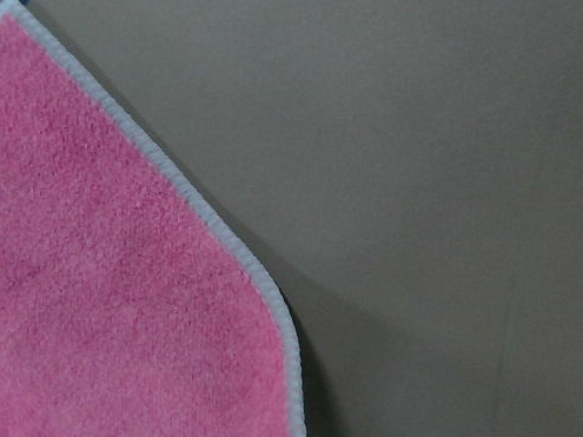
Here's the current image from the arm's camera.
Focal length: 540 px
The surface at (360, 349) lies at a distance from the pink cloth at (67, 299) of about 120 mm.
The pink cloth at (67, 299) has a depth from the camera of 219 mm.
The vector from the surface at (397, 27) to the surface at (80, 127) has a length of 128 mm.
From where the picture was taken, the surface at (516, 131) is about 182 mm away.
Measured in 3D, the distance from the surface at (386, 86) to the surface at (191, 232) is 90 mm.
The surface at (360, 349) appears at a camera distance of 198 mm.
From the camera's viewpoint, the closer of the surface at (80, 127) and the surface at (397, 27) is the surface at (397, 27).
